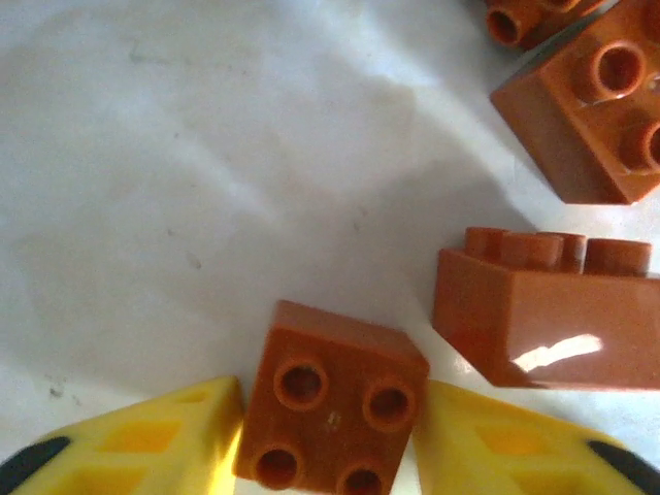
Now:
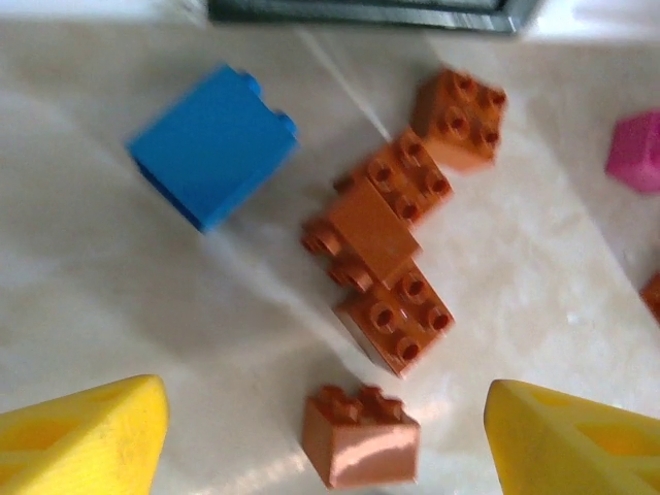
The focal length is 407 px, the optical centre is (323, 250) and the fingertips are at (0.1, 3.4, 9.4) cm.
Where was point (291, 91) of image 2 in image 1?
out of view
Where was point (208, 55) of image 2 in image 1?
out of view
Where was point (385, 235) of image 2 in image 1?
out of view
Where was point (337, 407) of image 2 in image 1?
[512, 247]
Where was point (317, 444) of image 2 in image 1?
[466, 315]
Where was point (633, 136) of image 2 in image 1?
out of view
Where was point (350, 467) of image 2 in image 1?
[542, 351]
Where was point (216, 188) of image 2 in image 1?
out of view
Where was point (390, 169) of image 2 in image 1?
out of view
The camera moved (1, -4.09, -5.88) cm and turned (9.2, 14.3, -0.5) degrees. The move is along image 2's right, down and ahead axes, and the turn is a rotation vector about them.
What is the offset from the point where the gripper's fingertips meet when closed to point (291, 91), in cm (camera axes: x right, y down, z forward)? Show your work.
Same point in image 1: out of view, so can't triangulate
Depth ≈ 15.7 cm
Right of the camera = (x − centre x) × depth ÷ focal length = (291 − 323) × 15.7 ÷ 407 = -1.2 cm
Down from the camera = (y − centre y) × depth ÷ focal length = (91 − 250) × 15.7 ÷ 407 = -6.1 cm
From the fingertips = (right, down, depth) − fingertips = (-1.2, -6.1, 15.7) − (0.1, 3.4, 9.4) = (-1.3, -9.5, 6.3) cm
Would closing now pinch that exact spot? no
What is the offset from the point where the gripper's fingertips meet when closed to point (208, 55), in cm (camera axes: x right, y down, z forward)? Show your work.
Same point in image 1: out of view, so can't triangulate
Depth ≈ 14.8 cm
Right of the camera = (x − centre x) × depth ÷ focal length = (208 − 323) × 14.8 ÷ 407 = -4.2 cm
Down from the camera = (y − centre y) × depth ÷ focal length = (55 − 250) × 14.8 ÷ 407 = -7.1 cm
From the fingertips = (right, down, depth) − fingertips = (-4.2, -7.1, 14.8) − (0.1, 3.4, 9.4) = (-4.3, -10.5, 5.4) cm
Would closing now pinch that exact spot? no
